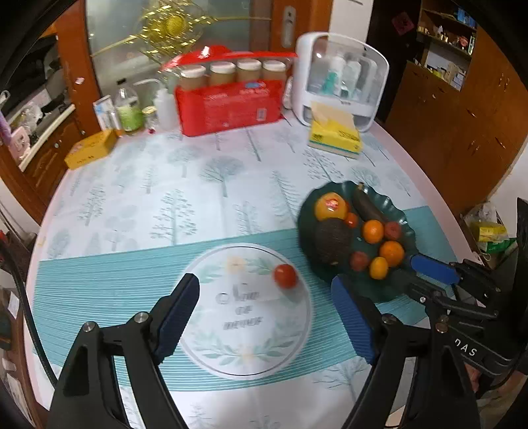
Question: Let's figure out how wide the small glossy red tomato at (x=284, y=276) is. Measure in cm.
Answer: 3.2 centimeters

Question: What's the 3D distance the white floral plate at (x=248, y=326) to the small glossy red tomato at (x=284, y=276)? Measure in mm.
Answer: 87 millimeters

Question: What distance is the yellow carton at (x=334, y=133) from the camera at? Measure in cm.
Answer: 43.8 centimeters

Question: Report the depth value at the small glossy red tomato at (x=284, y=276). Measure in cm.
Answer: 26.9 centimeters

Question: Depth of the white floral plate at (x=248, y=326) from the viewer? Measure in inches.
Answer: 9.9 inches

